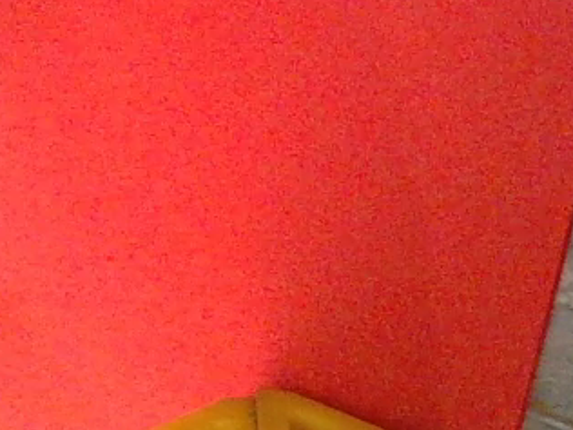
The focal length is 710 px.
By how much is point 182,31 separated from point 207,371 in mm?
46

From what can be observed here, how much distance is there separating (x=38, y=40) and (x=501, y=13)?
0.071m

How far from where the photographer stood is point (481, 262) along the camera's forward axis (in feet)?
0.238

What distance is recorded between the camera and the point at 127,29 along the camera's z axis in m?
0.094

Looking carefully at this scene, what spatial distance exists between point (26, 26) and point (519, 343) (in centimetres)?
8.4

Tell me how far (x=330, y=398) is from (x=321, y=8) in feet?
0.151

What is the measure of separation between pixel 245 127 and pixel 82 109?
0.103ft

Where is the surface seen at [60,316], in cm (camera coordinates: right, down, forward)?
(-3.8, 1.7, 11.8)

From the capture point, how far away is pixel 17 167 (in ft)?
0.382

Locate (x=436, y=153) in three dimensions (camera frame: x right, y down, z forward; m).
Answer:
(0.015, -0.006, 0.072)

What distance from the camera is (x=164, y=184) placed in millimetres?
96

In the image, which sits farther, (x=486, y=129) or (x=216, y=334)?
(x=216, y=334)

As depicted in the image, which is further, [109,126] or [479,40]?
[109,126]

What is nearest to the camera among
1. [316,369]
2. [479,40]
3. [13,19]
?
[479,40]

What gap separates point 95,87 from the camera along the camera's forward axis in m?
0.100

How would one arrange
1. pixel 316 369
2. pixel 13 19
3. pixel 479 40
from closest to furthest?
pixel 479 40 < pixel 316 369 < pixel 13 19

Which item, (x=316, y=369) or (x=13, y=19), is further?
(x=13, y=19)

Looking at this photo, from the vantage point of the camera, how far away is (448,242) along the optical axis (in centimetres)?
7.4

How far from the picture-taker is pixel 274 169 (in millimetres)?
85

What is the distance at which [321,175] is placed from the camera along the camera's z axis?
8.1cm

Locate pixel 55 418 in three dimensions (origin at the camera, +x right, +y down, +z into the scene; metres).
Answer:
(-0.041, 0.036, 0.125)

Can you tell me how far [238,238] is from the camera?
0.091m
